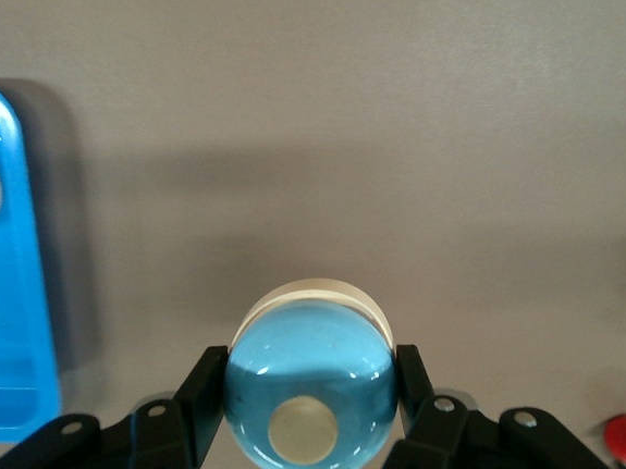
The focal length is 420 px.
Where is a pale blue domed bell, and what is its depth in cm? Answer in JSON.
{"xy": [310, 384], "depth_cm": 12.0}
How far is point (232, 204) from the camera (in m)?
0.30
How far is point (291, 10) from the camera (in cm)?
26.9
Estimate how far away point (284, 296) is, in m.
0.15
